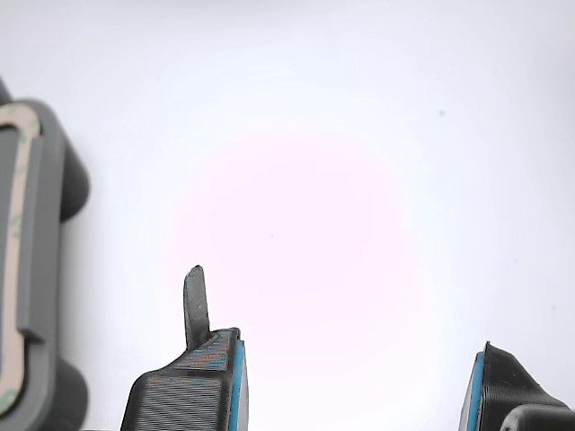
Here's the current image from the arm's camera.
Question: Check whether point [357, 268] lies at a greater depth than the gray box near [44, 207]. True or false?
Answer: True.

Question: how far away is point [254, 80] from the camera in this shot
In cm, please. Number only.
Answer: 35.8

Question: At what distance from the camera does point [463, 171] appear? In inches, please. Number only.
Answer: 13.2

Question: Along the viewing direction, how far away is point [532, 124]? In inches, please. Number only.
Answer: 13.7

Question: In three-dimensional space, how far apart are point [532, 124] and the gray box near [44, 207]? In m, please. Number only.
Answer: 0.278

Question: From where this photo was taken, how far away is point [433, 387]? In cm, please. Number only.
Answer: 28.5

